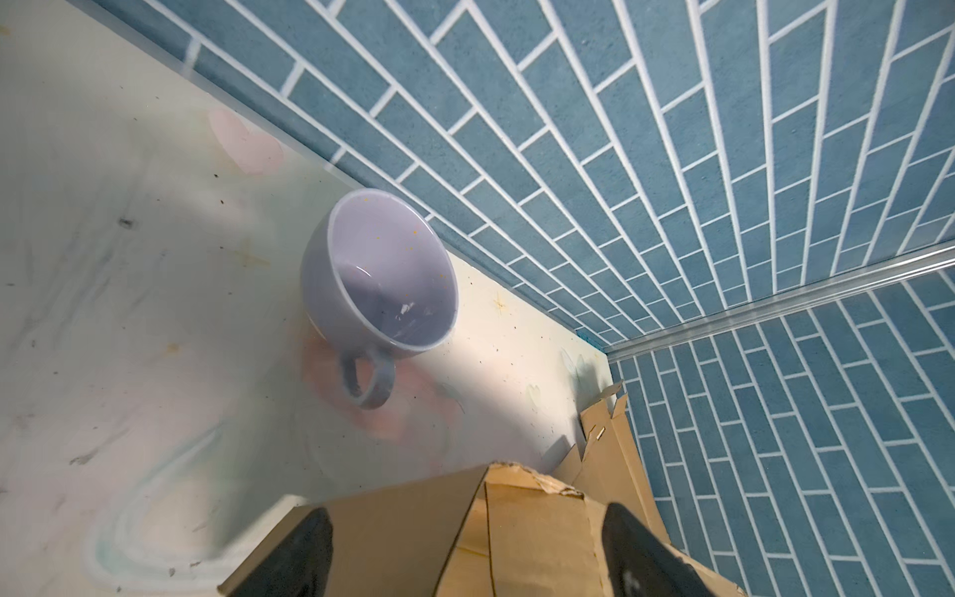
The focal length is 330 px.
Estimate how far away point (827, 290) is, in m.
0.641
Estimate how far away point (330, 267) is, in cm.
19.9
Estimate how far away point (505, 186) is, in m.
0.398
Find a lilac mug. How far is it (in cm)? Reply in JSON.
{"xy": [381, 290], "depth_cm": 31.0}
